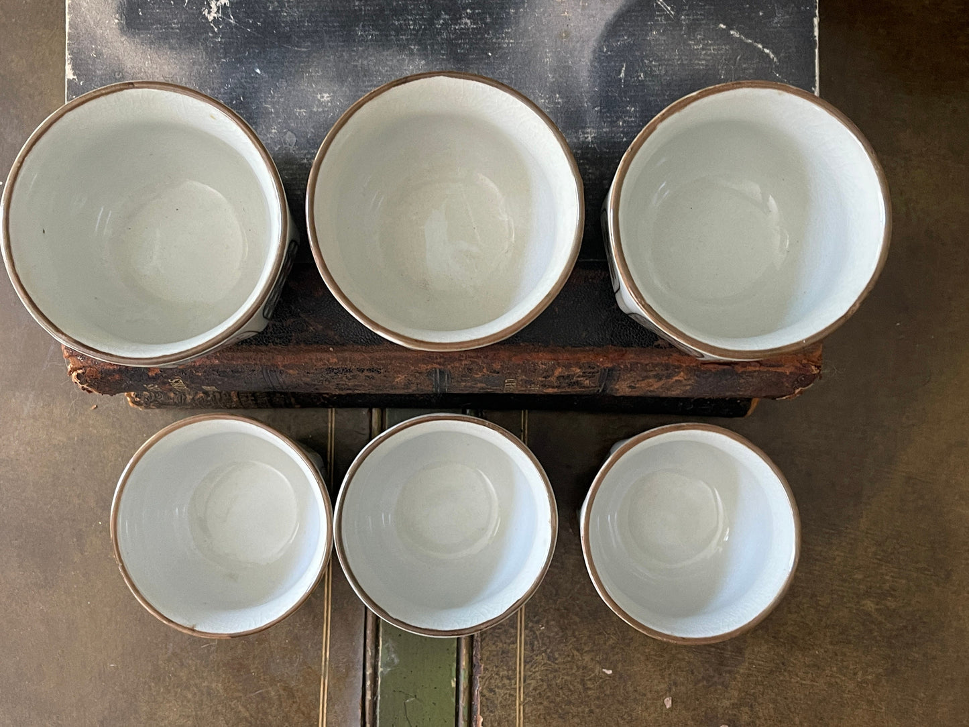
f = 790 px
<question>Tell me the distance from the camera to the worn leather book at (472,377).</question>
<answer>About 24.0 centimetres from the camera.</answer>
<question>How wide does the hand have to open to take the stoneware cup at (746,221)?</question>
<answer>Something like 8.5 centimetres.</answer>
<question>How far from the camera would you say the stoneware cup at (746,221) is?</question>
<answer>It's about 23.8 centimetres away.</answer>
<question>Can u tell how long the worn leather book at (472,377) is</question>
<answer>Best guess, 22.7 centimetres.</answer>
